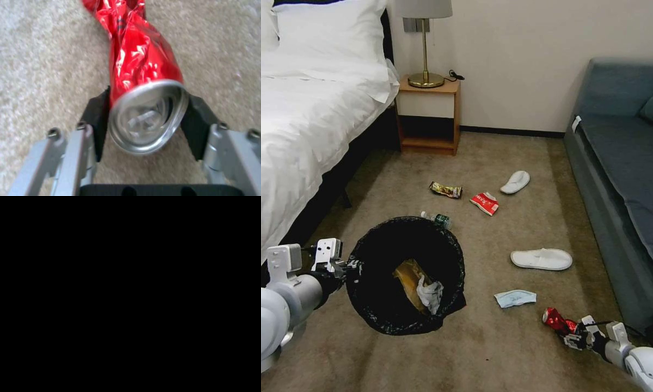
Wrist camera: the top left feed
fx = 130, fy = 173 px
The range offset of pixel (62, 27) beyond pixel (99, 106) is 58 mm.
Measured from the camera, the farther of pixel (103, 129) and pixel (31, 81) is pixel (31, 81).
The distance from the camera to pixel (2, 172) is 130 mm.
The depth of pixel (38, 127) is 136 mm.
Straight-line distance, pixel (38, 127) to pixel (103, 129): 84 mm.
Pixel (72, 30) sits 156 mm from the camera.
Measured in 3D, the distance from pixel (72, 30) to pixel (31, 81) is 63 mm.
